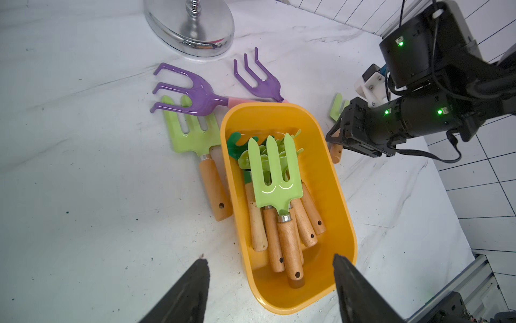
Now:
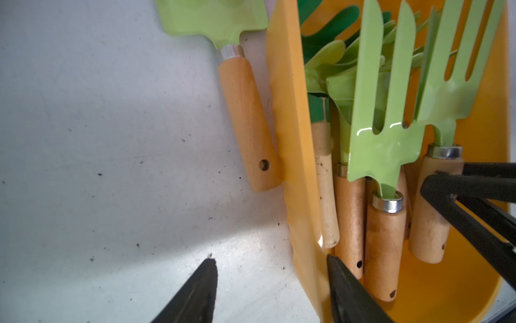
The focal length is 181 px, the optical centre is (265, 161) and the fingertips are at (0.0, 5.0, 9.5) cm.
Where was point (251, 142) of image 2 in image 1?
[214, 195]
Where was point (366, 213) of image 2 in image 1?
[277, 226]
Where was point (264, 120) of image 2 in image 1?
[221, 185]
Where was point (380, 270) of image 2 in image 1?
[286, 258]
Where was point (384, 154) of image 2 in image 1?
[277, 194]
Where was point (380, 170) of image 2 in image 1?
[277, 202]
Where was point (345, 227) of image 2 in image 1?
[270, 237]
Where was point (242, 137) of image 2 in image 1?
[210, 194]
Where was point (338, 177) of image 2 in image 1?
[263, 209]
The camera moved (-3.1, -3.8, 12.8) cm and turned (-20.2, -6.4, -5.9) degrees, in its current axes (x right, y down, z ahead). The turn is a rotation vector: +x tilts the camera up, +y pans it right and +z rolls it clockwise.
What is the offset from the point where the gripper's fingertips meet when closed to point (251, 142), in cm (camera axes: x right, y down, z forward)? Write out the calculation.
Match in image 1: (214, 195)
Lens distortion: small
Without the rotation = (214, 195) rotated by (20.2, 6.4, 5.9) degrees = (235, 126)
Shift in x = 235 − 251 = -16 px
Pixels from centre = 235 − 265 = -30 px
Depth = (focal length × move right − pixels from centre × move ahead) ÷ shift = (181 × (-3.1) − (-30) × 12.8) ÷ (-16) = (-561.1 − (-384)) ÷ (-16) = -177.1 ÷ (-16) = 11.1 cm
Right of the camera = (x − centre x) × depth ÷ focal length = (251 − 265) × 11.1 ÷ 181 = -0.9 cm
Down from the camera = (y − centre y) × depth ÷ focal length = (142 − 161) × 11.1 ÷ 181 = -1.2 cm
Offset = (right, down, depth) − fingertips = (-0.9, -1.2, 11.1) − (0.0, 5.0, 9.5) = (-0.9, -6.2, 1.6) cm
Between the fingers? no
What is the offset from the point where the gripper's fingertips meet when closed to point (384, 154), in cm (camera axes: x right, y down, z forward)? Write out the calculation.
Match in image 1: (277, 194)
Lens distortion: small
Without the rotation = (277, 194) rotated by (20.2, 6.4, 5.9) degrees = (297, 132)
Shift in x = 297 − 384 = -87 px
Pixels from centre = 297 − 265 = 32 px
Depth = (focal length × move right − pixels from centre × move ahead) ÷ shift = (181 × (-3.1) − 32 × 12.8) ÷ (-87) = (-561.1 − 409.6) ÷ (-87) = -970.7 ÷ (-87) = 11.2 cm
Right of the camera = (x − centre x) × depth ÷ focal length = (384 − 265) × 11.2 ÷ 181 = 7.4 cm
Down from the camera = (y − centre y) × depth ÷ focal length = (154 − 161) × 11.2 ÷ 181 = -0.4 cm
Offset = (right, down, depth) − fingertips = (7.4, -0.4, 11.2) − (0.0, 5.0, 9.5) = (7.4, -5.4, 1.7) cm
Between the fingers? no
